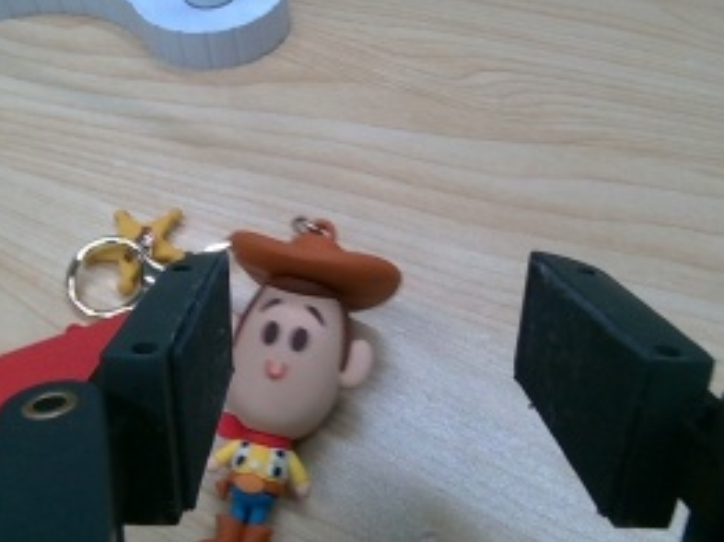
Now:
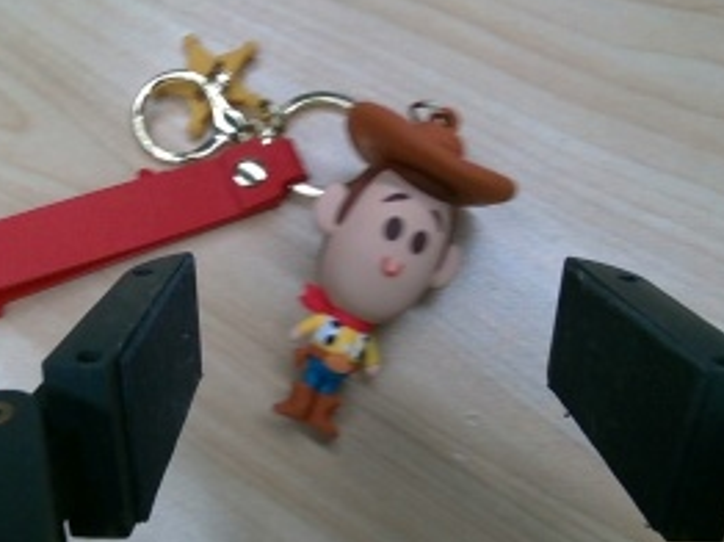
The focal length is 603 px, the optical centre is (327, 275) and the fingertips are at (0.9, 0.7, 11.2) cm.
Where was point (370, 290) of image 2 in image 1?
[275, 402]
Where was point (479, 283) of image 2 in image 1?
[413, 394]
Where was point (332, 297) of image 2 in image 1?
[244, 420]
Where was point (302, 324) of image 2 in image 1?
[219, 453]
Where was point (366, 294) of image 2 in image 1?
[272, 407]
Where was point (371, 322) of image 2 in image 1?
[289, 437]
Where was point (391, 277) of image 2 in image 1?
[280, 381]
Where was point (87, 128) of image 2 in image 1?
[20, 299]
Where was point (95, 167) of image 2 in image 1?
[26, 331]
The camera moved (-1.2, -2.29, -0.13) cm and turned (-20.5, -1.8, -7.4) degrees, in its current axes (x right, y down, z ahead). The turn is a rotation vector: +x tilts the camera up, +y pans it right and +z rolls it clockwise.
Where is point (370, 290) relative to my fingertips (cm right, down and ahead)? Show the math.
In image 1: (275, 402)
Lens distortion: small
Corrected for the turn = (275, 402) rotated by (20.5, 1.8, 7.4) degrees = (293, 178)
Shift in y = 178 - 290 = -112 px
Pixels from centre = 178 - 275 = -97 px
Depth = (focal length * move down - pixels from centre * move ahead) / shift = (603 * (-2.29) - (-97) * (-0.13)) / (-112) = (-1380.87 - 12.61) / (-112) = -1393.48 / (-112) = 12.4 cm
Right of the camera = (x - centre x) * depth / focal length = (370 - 327) * 12.4 / 603 = 0.9 cm
Down from the camera = (y - centre y) * depth / focal length = (290 - 275) * 12.4 / 603 = 0.3 cm
Offset = (right, down, depth) - fingertips = (0.9, 0.3, 12.4) - (0.9, 0.7, 11.2) = (0.0, -0.4, 1.2) cm
Between the fingers? maybe
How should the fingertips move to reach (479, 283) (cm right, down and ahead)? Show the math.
In image 1: (413, 394)
Lens distortion: small
Corrected for the turn = (413, 394) rotated by (20.5, 1.8, 7.4) degrees = (430, 188)
Shift in y = 188 - 283 = -95 px
Pixels from centre = 188 - 275 = -87 px
Depth = (focal length * move down - pixels from centre * move ahead) / shift = (603 * (-2.29) - (-87) * (-0.13)) / (-95) = (-1380.87 - 11.31) / (-95) = -1392.18 / (-95) = 14.7 cm
Right of the camera = (x - centre x) * depth / focal length = (479 - 327) * 14.7 / 603 = 3.7 cm
Down from the camera = (y - centre y) * depth / focal length = (283 - 275) * 14.7 / 603 = 0.2 cm
Offset = (right, down, depth) - fingertips = (3.7, 0.2, 14.7) - (0.9, 0.7, 11.2) = (2.8, -0.5, 3.5) cm
Between the fingers? no
